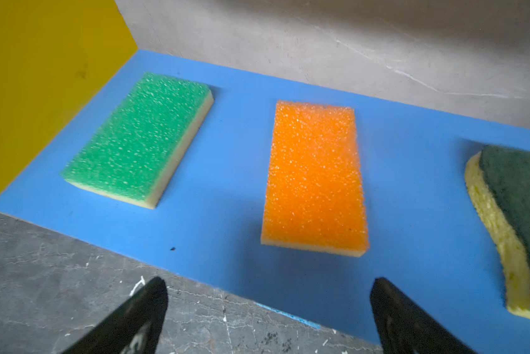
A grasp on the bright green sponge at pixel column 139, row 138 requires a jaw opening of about 7.2 centimetres.
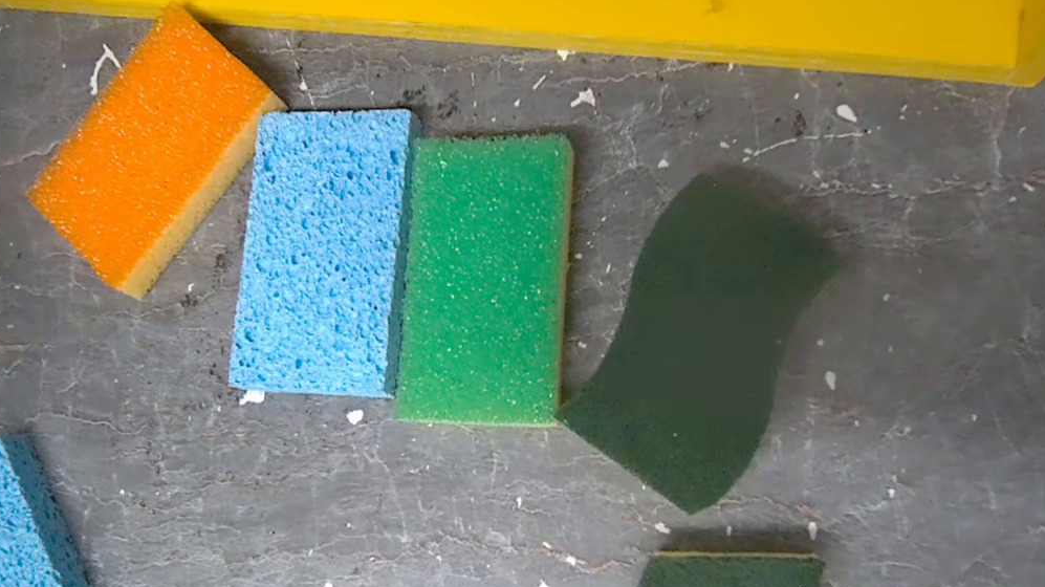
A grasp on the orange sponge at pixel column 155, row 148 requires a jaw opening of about 7.6 centimetres.
